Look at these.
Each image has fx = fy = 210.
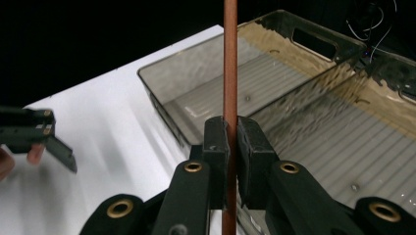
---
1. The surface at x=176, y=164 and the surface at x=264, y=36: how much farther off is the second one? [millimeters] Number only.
107
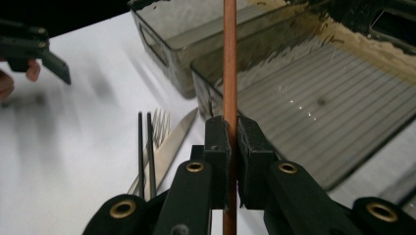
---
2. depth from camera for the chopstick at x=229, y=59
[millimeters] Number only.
99
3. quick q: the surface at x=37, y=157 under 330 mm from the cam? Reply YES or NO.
YES
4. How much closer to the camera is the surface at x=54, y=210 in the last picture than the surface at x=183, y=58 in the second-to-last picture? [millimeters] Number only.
107
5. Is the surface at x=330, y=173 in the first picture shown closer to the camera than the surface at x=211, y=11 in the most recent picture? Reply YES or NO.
YES
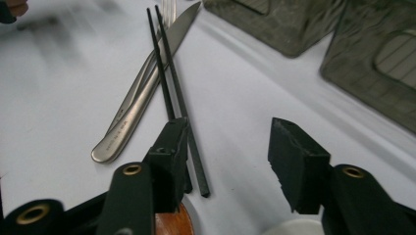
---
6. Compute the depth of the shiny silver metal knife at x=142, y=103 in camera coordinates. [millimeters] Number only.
194
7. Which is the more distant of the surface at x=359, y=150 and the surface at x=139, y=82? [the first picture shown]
surface at x=139, y=82
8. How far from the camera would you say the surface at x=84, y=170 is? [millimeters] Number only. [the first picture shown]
280
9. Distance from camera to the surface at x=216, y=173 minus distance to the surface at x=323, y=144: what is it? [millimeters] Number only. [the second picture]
-146
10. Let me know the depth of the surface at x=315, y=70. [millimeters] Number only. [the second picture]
290
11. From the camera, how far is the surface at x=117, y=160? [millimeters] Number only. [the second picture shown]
233
